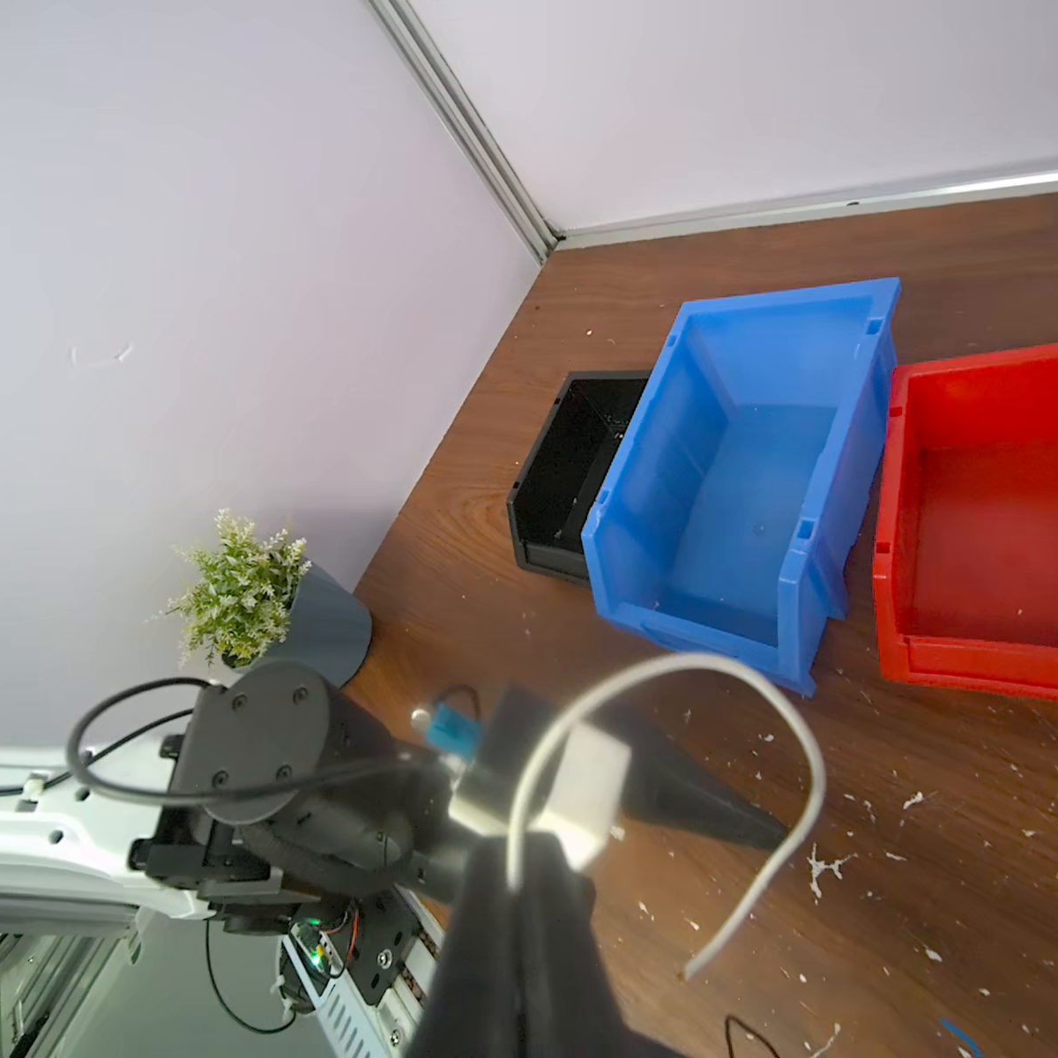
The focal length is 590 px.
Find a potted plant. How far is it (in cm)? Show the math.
Location: (264, 607)
Opposite edges: (197, 580), (370, 638)
Apparent size = sqrt((370 - 197)^2 + (638 - 580)^2) = 182 px
Actual size ≈ 19.8 cm
Distance = focal length * actual size / apparent size = 590 * 19.8 / 182 = 64.2 cm
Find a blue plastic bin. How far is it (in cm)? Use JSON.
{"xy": [723, 523], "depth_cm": 50.1}
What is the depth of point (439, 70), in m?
0.704
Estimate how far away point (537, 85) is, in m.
0.663
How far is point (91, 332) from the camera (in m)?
0.575
